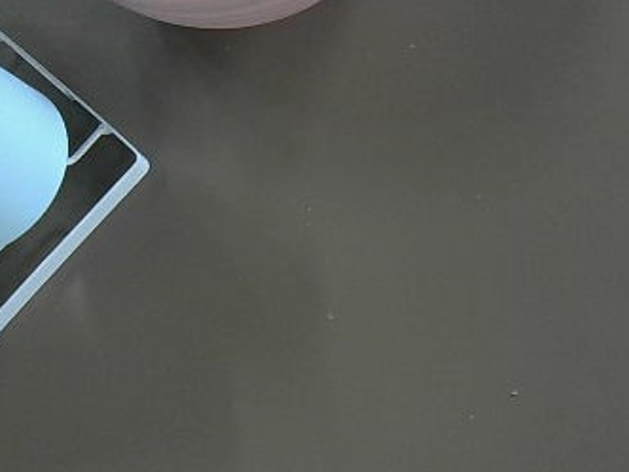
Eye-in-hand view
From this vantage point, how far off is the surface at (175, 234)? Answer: About 43.0 cm.
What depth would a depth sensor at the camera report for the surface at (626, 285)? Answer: About 39.4 cm.
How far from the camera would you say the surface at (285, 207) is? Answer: About 42.5 cm.
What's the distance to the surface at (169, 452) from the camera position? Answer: About 40.7 cm.
